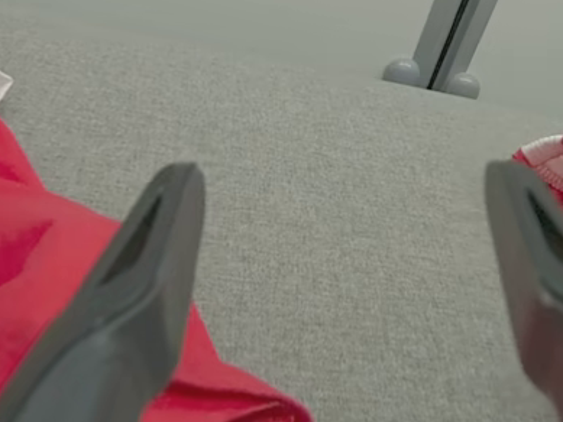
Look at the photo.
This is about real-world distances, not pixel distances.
How far does the spot at (469, 22) sit from the spot at (442, 243)? approx. 498 millimetres
How far does the spot at (411, 23) sit from the spot at (557, 104)? approx. 202 millimetres
How far does the spot at (294, 70) sit from the spot at (20, 175)? approx. 193 millimetres
Work out how far the spot at (442, 243) is from the camera's viewpoint. approx. 291 millimetres
farther from camera: the spot at (469, 22) than the spot at (294, 70)? True or false? true
I'd like the distance from the camera to the spot at (81, 188). approx. 269 millimetres
